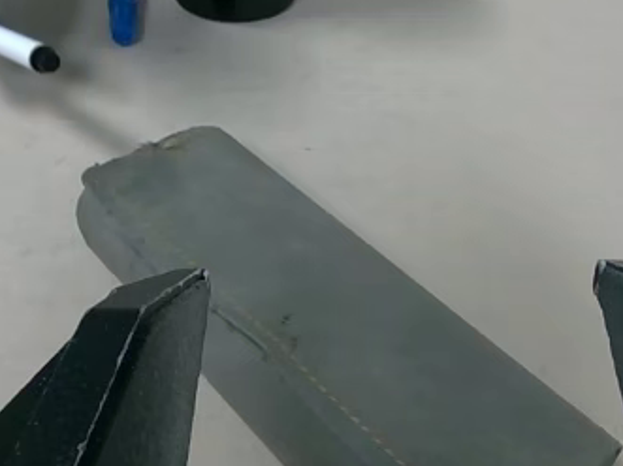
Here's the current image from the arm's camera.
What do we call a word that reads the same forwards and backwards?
It is called a palindrome.

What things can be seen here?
Grey case, marker, blue object, dark round object, gripper fingers

How far from the camera would you say the grey oblong case at pixel (x=347, y=365) is in cm?
17.1 centimetres

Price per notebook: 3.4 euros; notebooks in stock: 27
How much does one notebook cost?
One notebook costs 3.4 euros.

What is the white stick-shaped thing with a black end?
Most likely a marker pen

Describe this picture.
A worn grey case with stitching lies on a pale surface between two black gripper fingers, with a few items at the top edge.

